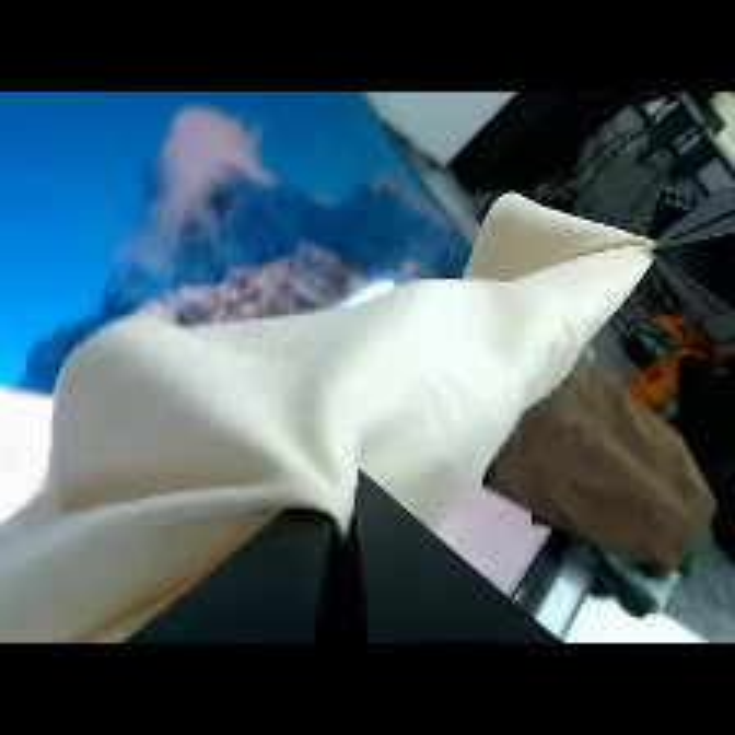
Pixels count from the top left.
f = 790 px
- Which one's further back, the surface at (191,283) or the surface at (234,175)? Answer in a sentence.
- Seen from the camera, of the surface at (191,283) and the surface at (234,175) the further one is the surface at (234,175).
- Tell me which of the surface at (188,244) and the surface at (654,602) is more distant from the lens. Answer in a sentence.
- Comparing how far the surface at (188,244) and the surface at (654,602) are from the camera, the farther is the surface at (654,602).
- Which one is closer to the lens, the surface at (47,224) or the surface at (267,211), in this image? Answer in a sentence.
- From the camera's viewpoint, the closer of the surface at (47,224) and the surface at (267,211) is the surface at (47,224).
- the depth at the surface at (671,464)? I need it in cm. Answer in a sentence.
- The distance from the camera to the surface at (671,464) is 98.3 centimetres.
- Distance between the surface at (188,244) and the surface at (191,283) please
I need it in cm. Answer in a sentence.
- The surface at (191,283) lies at a distance from the surface at (188,244) of about 5.0 centimetres.
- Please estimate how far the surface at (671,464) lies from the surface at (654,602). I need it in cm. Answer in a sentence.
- The direct distance between the surface at (671,464) and the surface at (654,602) works out to 17.2 centimetres.
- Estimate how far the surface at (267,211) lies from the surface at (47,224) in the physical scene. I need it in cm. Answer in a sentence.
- The distance from the surface at (47,224) to the surface at (267,211) is 26.5 centimetres.
